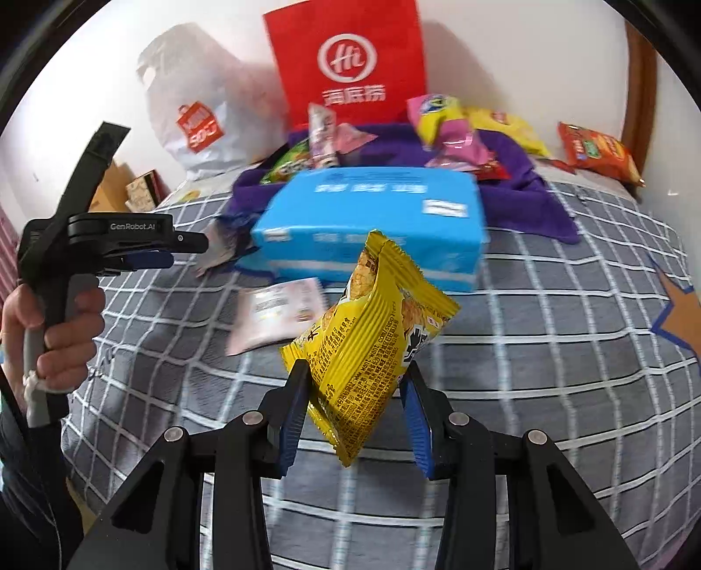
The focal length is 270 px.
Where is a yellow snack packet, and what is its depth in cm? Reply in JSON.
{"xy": [363, 343], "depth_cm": 9.0}
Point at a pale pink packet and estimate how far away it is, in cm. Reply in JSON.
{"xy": [274, 313], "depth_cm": 17.6}
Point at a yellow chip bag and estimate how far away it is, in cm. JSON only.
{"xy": [512, 125], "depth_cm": 31.8}
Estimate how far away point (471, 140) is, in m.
0.229
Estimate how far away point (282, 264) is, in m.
0.201
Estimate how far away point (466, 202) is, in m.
0.157
